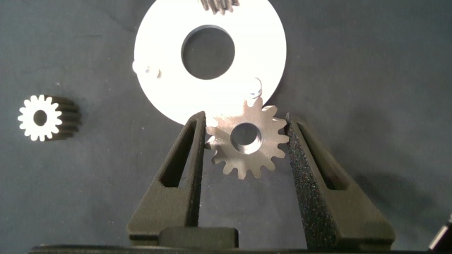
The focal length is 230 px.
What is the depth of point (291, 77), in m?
0.204
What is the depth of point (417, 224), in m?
0.195
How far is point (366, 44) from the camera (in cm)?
19.9
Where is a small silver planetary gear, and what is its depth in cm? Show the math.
Position in the image: (49, 118)
Edge pixels: (45, 140), (51, 96)
Size in pixels = sqrt((51 - 45)^2 + (140 - 96)^2) = 44 px
Real size ≈ 4.1 cm
Distance from the camera = focal length * real size / size in pixels = 230 * 4.1 / 44 = 21.4 cm
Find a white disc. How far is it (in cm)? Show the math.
Position in the image: (182, 94)
Edge pixels: (135, 62), (284, 62)
Size in pixels = 284 - 135 = 149 px
Real size ≈ 13.5 cm
Distance from the camera = focal length * real size / size in pixels = 230 * 13.5 / 149 = 20.8 cm
